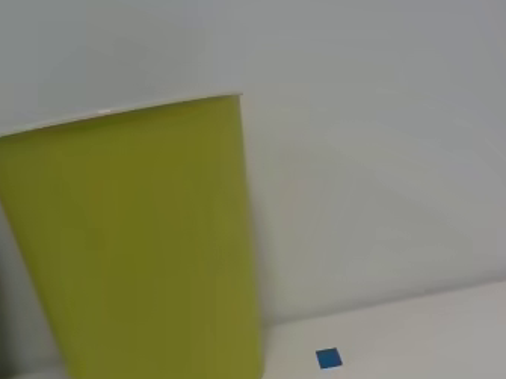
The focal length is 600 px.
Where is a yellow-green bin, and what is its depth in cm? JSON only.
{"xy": [142, 261], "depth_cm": 40.7}
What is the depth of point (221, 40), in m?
0.534
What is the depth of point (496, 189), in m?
0.605
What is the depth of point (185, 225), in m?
0.410
